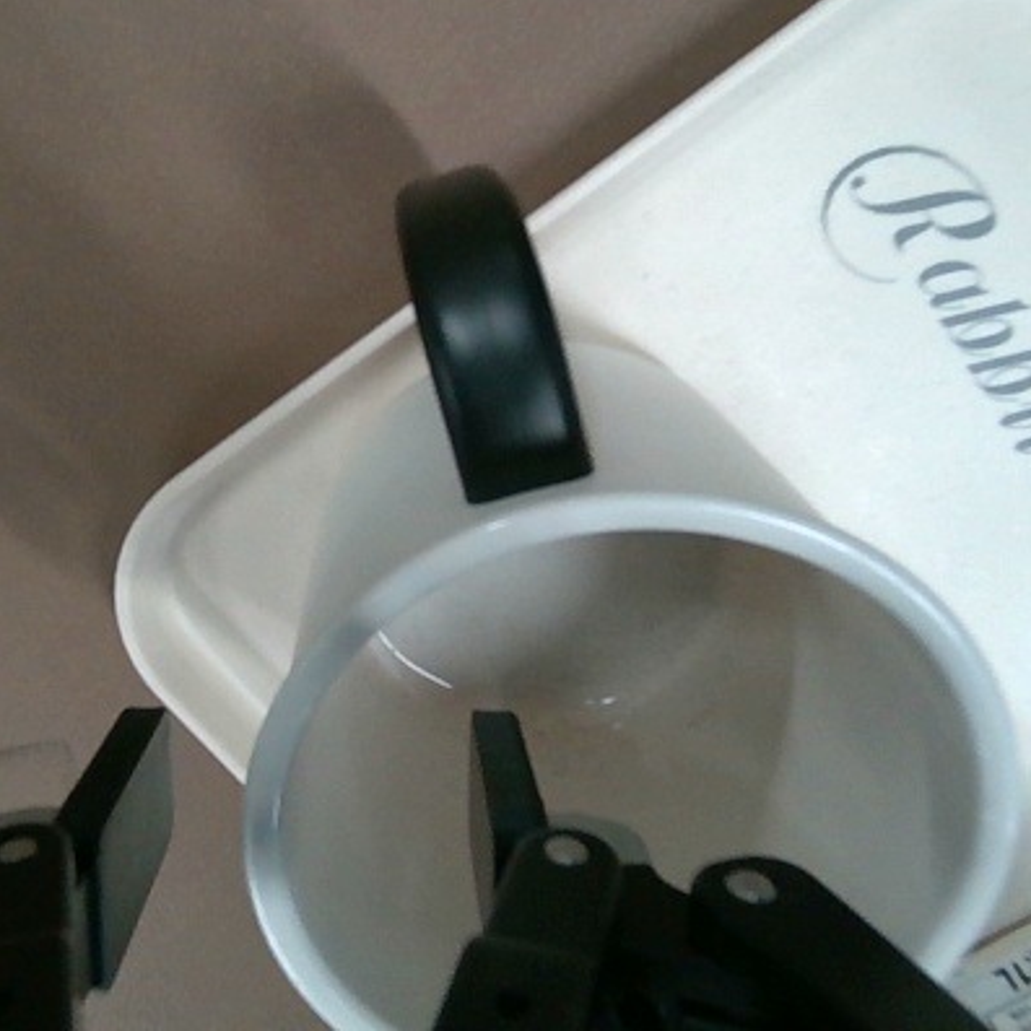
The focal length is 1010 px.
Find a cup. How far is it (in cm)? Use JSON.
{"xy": [731, 681], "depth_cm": 19.9}
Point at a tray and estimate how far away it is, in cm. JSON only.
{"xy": [905, 240], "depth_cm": 18.5}
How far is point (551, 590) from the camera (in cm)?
20.7
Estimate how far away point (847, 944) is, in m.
0.098
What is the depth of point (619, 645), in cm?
21.1
